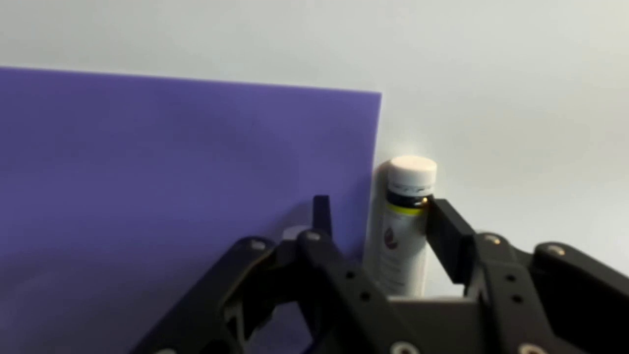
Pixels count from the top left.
Which is more close to camera, point (x=355, y=240) or point (x=261, y=103)? Tell me briefly.
=> Depth-wise, of point (x=355, y=240) and point (x=261, y=103), the nearer is point (x=261, y=103).
Please determine how far apart point (x=582, y=273) and point (x=406, y=68) are. (Unit: meters) Tell me briefly.
=> A straight line from point (x=582, y=273) to point (x=406, y=68) would be 0.105m long.
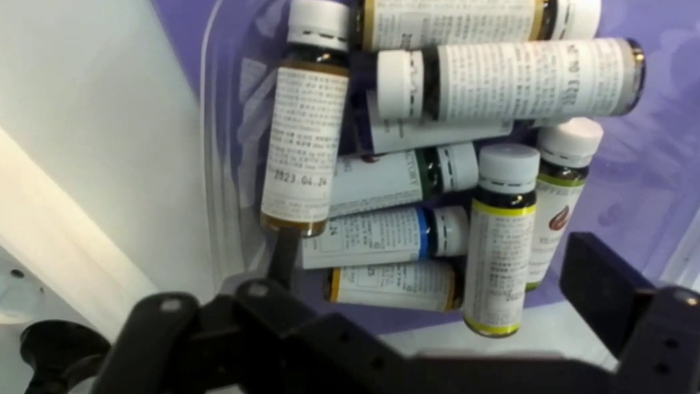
Which is more close to camera, point (x=346, y=118) or point (x=635, y=136)? Tell me briefly.
=> Depth-wise, of point (x=346, y=118) and point (x=635, y=136), the nearer is point (x=346, y=118).
Please determine how far apart point (x=558, y=379) and point (x=211, y=118) are. (Unit: meters) Tell me briefly.
=> A straight line from point (x=558, y=379) to point (x=211, y=118) would be 0.153m long.
